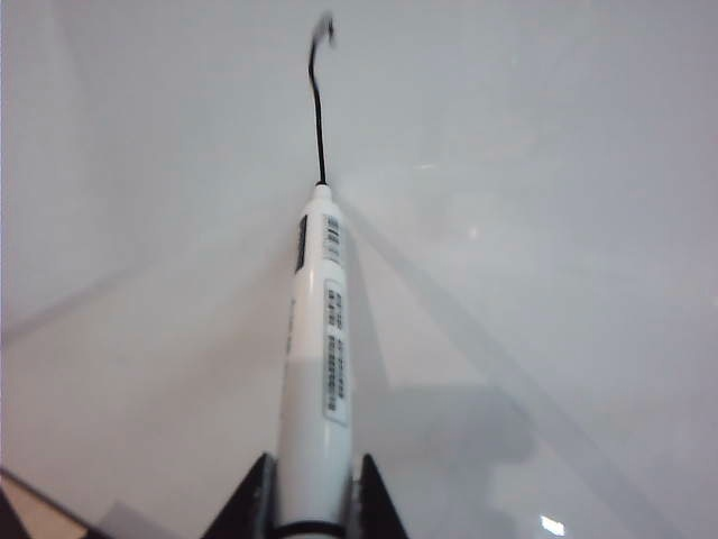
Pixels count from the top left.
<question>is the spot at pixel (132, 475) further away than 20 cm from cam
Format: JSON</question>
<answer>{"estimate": true}</answer>
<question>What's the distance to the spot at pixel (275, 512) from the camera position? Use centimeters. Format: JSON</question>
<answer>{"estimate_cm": 8.6}</answer>
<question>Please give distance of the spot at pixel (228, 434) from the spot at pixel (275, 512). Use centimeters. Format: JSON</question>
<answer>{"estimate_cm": 25.8}</answer>
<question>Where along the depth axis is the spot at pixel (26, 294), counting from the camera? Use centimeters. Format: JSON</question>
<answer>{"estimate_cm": 35.9}</answer>
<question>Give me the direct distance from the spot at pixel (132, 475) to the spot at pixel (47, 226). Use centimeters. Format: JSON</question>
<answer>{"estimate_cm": 22.0}</answer>
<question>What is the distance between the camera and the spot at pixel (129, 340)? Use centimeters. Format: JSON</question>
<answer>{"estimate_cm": 33.0}</answer>
